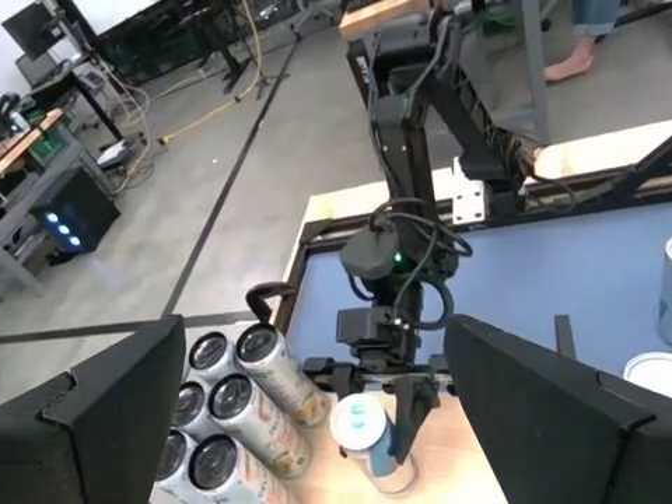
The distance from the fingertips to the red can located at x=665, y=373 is forty-three centimetres.
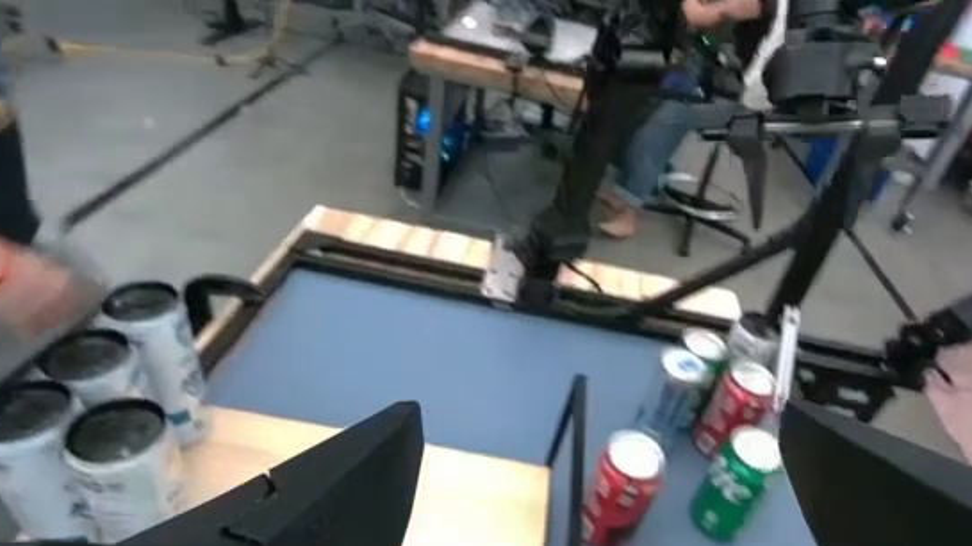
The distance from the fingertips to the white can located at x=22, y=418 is forty-three centimetres.
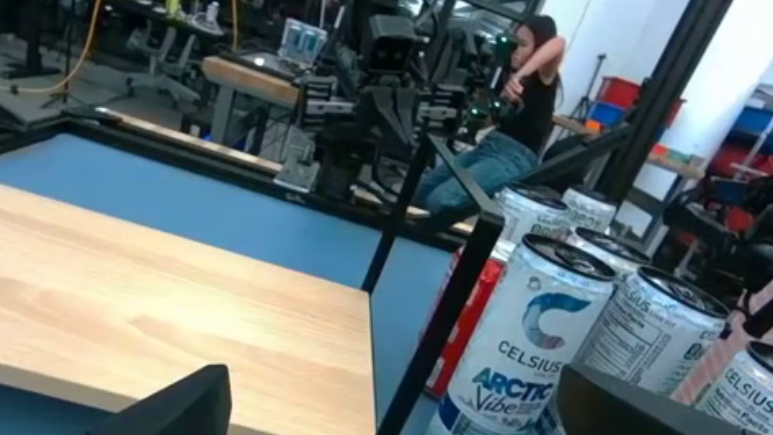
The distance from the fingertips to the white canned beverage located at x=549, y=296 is twenty centimetres.
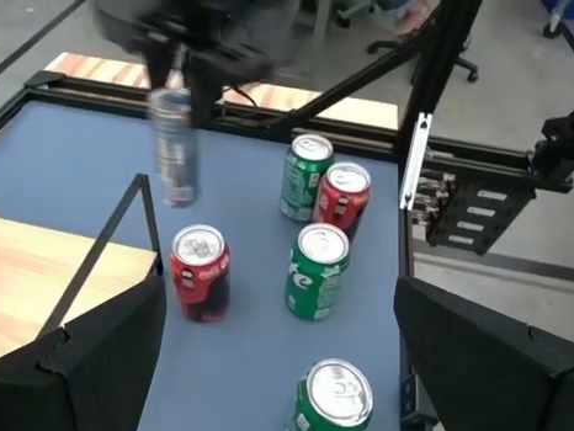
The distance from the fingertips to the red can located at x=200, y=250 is thirty-two centimetres.
